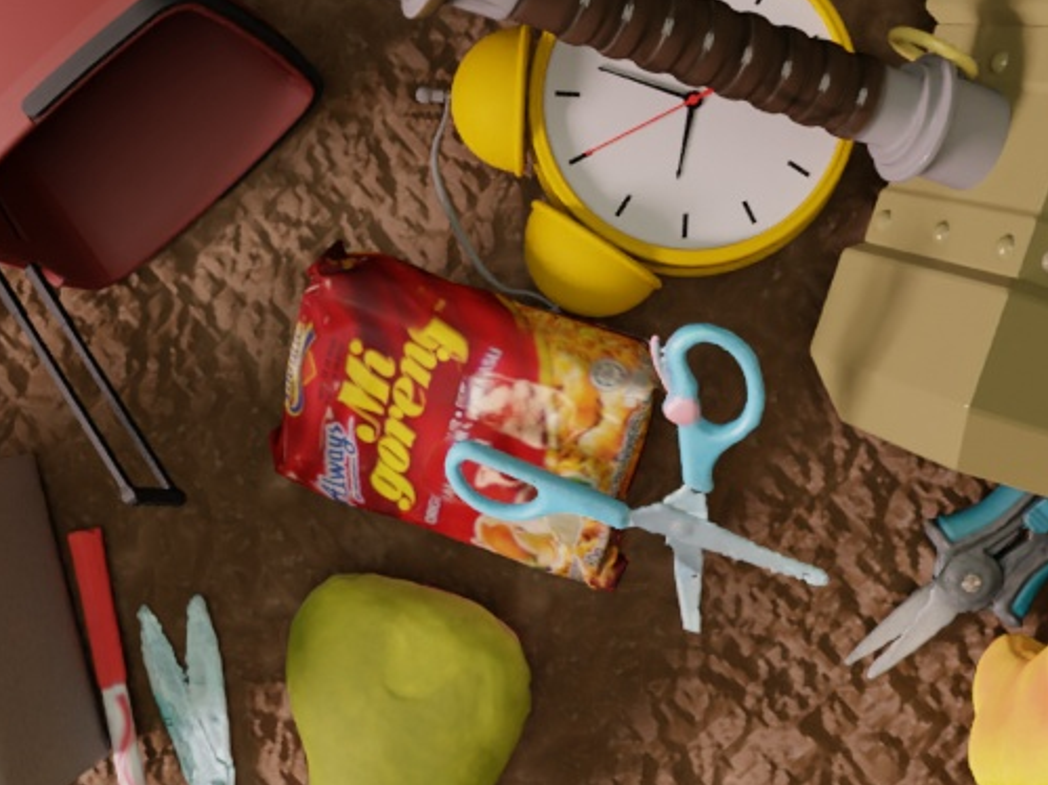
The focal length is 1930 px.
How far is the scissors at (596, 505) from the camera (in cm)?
62.0
